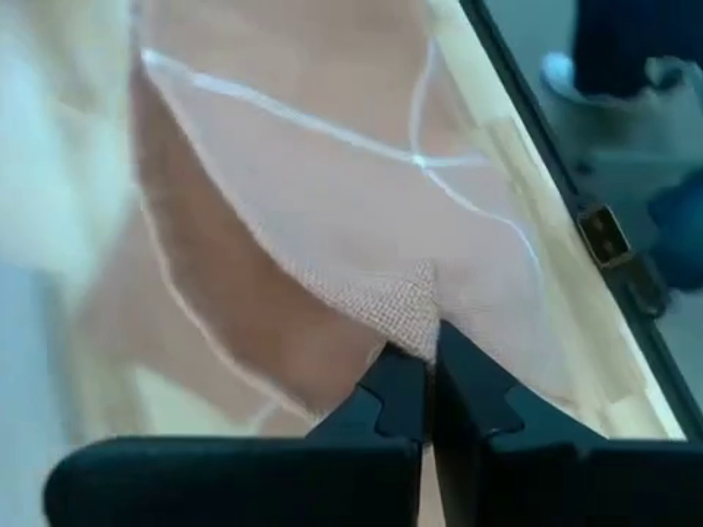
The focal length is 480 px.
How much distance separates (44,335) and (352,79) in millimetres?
301

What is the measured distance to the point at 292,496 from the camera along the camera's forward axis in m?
0.04

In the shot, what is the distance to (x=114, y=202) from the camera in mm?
379

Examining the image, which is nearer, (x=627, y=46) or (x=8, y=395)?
(x=8, y=395)

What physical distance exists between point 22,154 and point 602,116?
1316mm

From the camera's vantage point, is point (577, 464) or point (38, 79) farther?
point (38, 79)

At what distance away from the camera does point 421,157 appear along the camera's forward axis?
36.4cm

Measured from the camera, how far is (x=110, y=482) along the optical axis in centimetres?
3.6

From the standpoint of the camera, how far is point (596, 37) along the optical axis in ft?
2.77

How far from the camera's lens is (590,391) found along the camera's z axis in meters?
0.34

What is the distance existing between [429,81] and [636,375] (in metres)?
0.28

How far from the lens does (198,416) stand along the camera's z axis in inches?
13.56

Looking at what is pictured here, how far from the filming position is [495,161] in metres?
0.38

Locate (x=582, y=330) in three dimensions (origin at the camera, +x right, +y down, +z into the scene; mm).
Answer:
(176, 51, 349)

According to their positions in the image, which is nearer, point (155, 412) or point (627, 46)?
point (155, 412)

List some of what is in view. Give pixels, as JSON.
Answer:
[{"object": "towel", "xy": [410, 316]}]

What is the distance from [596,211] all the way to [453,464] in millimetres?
303

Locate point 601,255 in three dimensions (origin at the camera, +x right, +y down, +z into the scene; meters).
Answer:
(0.185, -0.006, 0.339)
